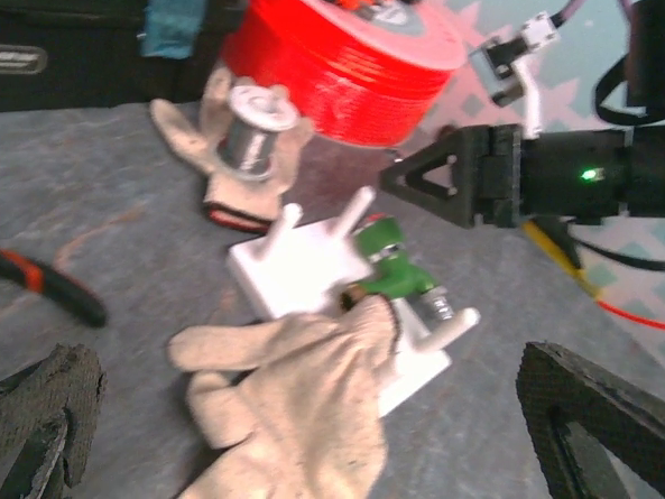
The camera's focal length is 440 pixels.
- Distance from the jaw tips to the beige glove located at column 299, row 428 along the approach axis, in centimeters?
- 11.6 cm
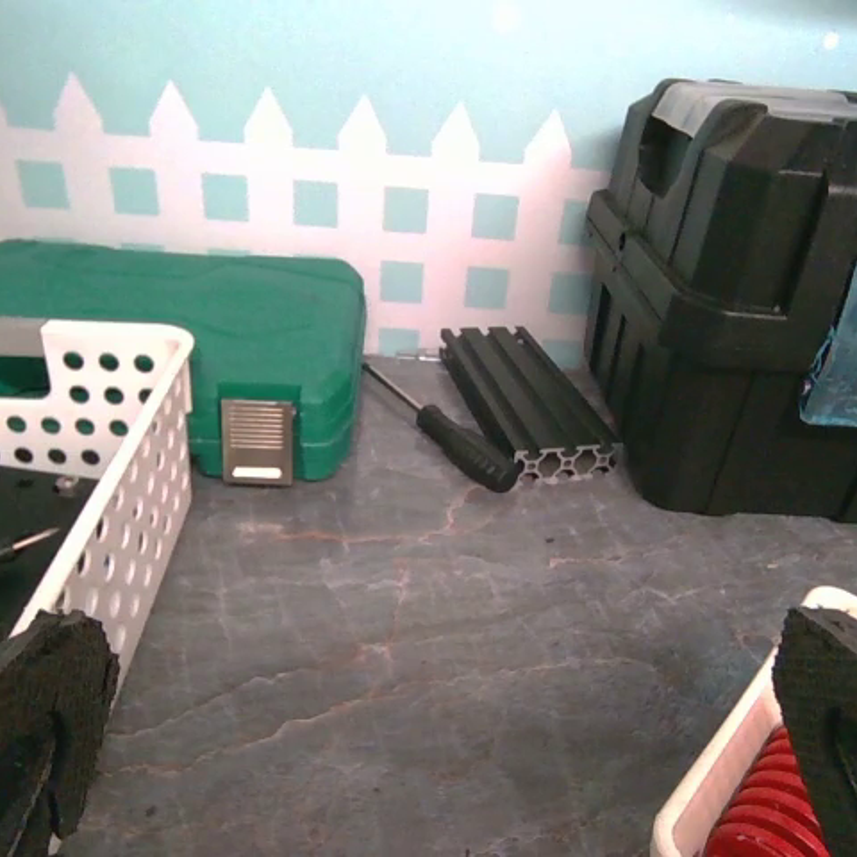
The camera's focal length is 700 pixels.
- Distance from the jaw tips to the longer red spring located at column 766, row 820 along the approach axis, in centimeters?
- 4.9 cm
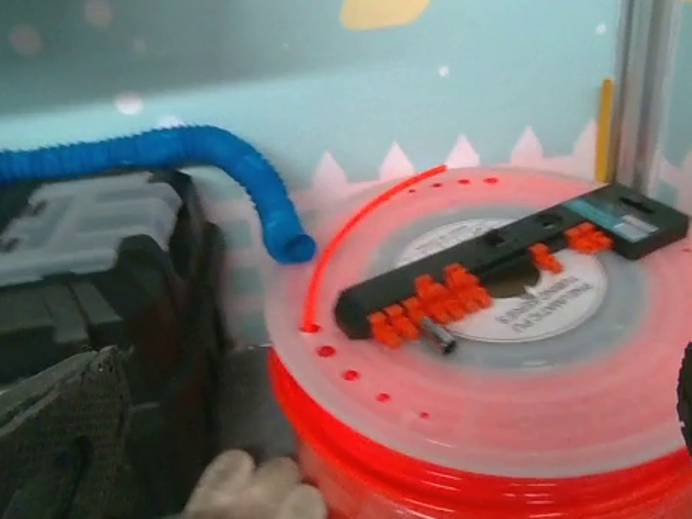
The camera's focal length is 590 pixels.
- Distance from the jaw tips to the solder spool along the approach axis, in centimeters?
- 11.9 cm
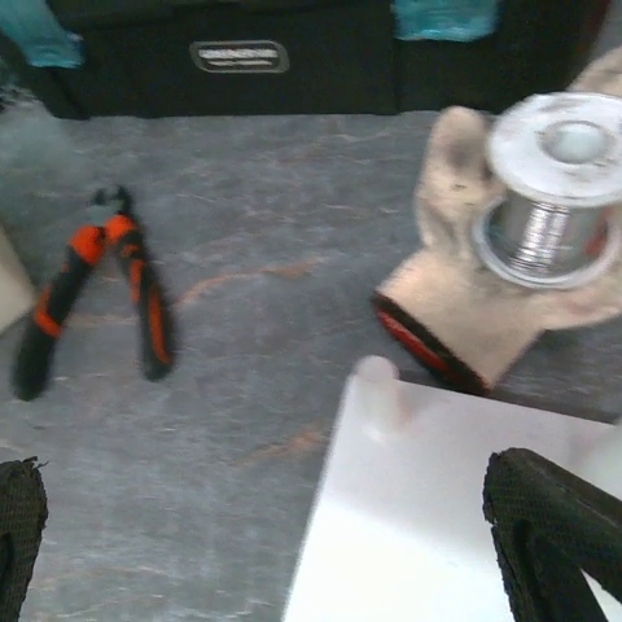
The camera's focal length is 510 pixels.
- Distance from the jaw tips to the white base plate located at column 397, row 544 along the approach axis, in centimeters?
- 6.4 cm
